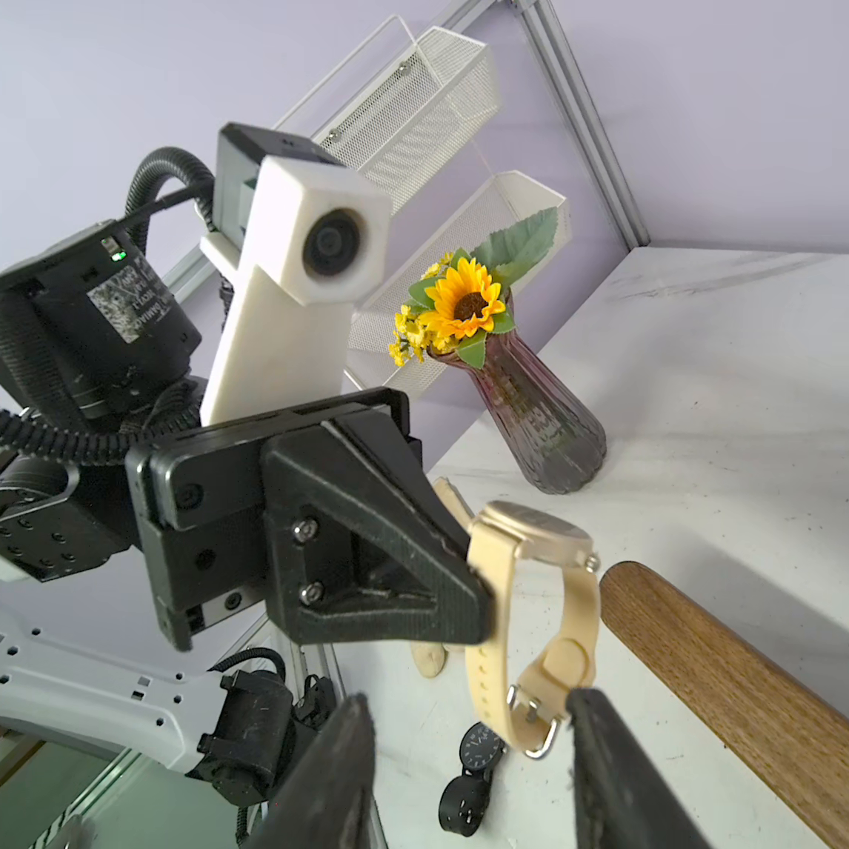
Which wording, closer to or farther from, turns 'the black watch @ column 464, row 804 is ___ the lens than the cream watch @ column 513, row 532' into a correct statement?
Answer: Farther from
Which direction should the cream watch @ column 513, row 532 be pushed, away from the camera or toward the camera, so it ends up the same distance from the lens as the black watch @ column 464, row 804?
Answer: Away from the camera
